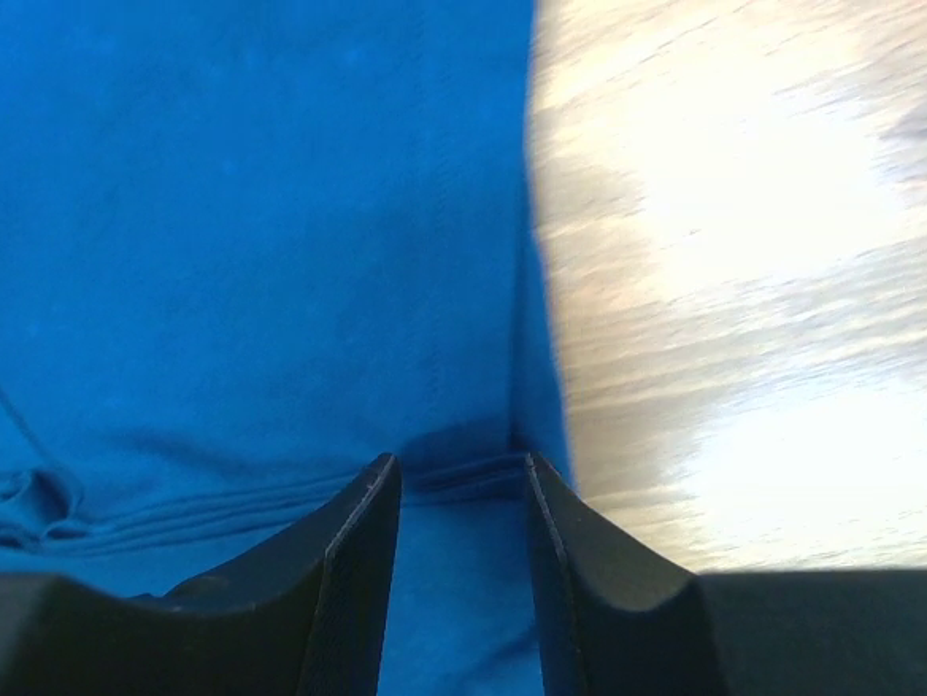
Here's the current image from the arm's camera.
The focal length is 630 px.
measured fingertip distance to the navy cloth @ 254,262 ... 7.5cm.
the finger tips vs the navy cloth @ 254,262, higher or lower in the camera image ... Lower.
